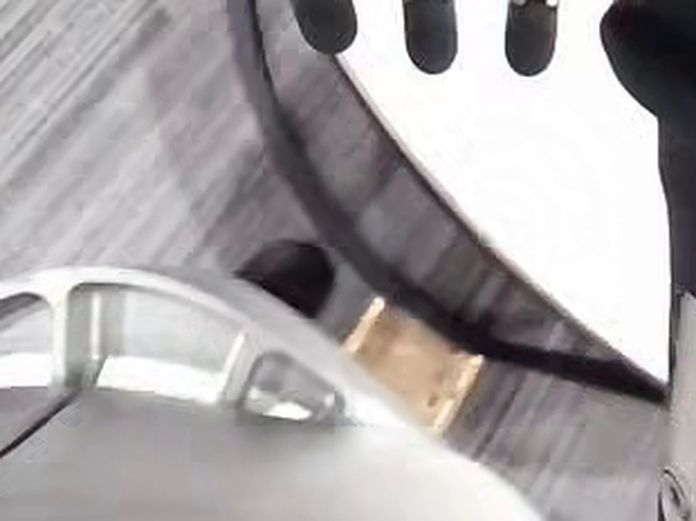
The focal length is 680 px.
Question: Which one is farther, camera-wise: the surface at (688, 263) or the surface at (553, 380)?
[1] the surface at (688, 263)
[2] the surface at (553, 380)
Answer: 2

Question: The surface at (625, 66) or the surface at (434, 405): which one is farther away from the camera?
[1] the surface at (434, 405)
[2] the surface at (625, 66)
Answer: 1

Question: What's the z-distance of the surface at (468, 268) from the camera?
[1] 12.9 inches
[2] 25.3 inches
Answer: 2

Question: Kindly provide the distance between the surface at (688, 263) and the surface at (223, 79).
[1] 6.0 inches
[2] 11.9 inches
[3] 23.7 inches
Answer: 3

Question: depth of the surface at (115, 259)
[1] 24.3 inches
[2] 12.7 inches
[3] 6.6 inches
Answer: 1

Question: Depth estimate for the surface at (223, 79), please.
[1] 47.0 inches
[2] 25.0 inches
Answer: 2

